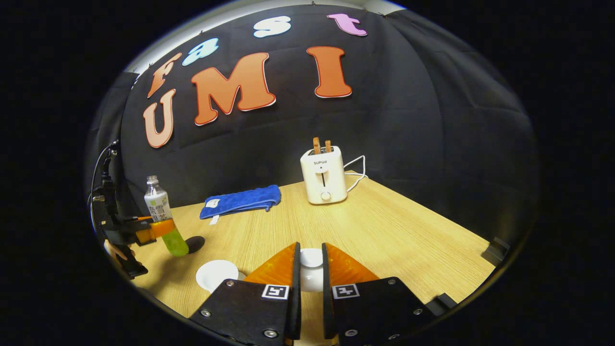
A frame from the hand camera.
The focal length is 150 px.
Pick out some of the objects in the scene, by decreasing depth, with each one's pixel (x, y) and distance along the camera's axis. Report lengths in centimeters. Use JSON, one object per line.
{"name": "orange letter", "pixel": [332, 84], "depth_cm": 55.2}
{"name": "blue towel", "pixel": [269, 196], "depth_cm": 54.6}
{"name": "orange letter", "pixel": [248, 74], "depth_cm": 48.5}
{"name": "white toaster", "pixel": [323, 173], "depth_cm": 43.2}

